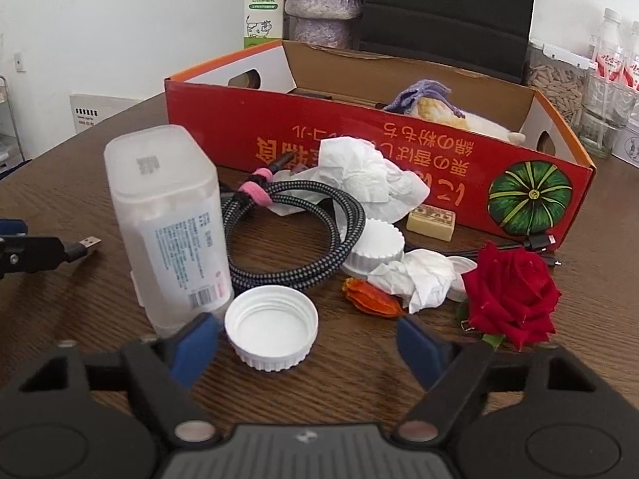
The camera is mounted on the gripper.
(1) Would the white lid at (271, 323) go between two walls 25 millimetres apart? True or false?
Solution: false
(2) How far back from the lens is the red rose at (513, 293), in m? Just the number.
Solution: 0.164
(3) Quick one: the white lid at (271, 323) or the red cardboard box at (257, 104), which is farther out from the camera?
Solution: red cardboard box
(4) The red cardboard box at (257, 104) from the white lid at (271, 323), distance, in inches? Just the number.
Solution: 6.4
